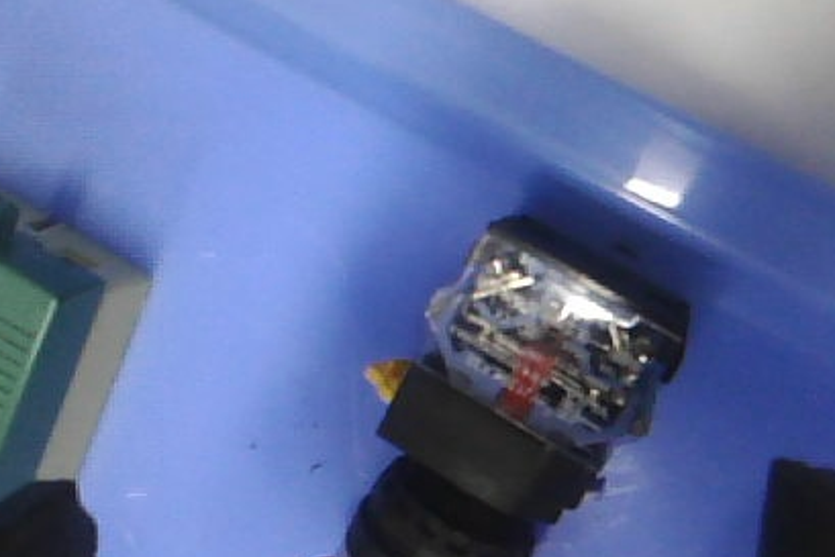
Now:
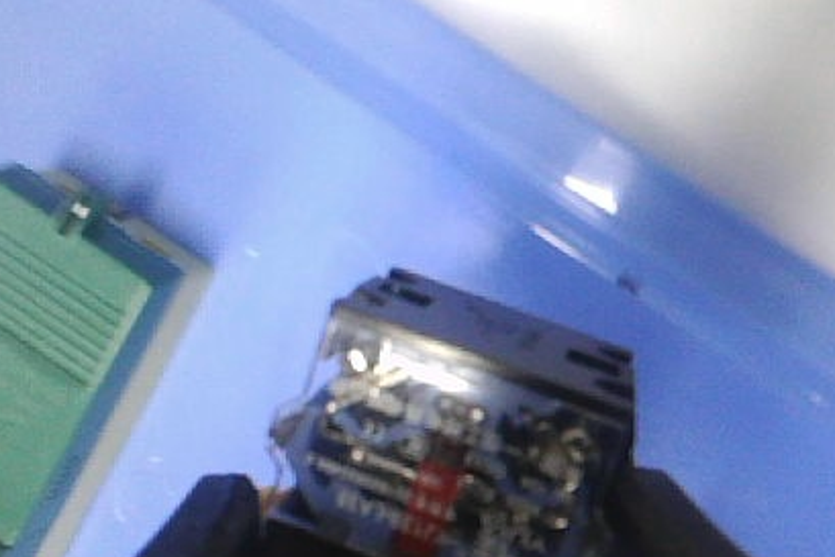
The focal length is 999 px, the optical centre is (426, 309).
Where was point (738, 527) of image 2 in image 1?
hidden
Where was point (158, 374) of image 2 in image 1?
[101, 407]
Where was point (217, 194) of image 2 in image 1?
[149, 197]
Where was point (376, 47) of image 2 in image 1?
out of view
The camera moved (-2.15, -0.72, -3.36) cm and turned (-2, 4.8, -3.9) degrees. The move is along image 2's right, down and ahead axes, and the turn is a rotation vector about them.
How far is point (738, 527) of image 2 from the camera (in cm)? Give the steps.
Same point in image 1: hidden, so can't triangulate
Estimated depth ≈ 20.9 cm
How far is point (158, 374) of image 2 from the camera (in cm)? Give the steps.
Same point in image 1: (101, 407)
Lens distortion: small
Without the rotation = (101, 407) rotated by (2, -4.8, 3.9) degrees = (2, 349)
Disparity in x = 2 - 158 = -156 px
Pixels from centre = 2 - 426 = -424 px
Depth = (focal length × move right - pixels from centre × move ahead) / disparity = (999 × (-2.15) - (-424) × (-3.36)) / (-156) = (-2147.85 - 1424.64) / (-156) = -3572.49 / (-156) = 22.9 cm
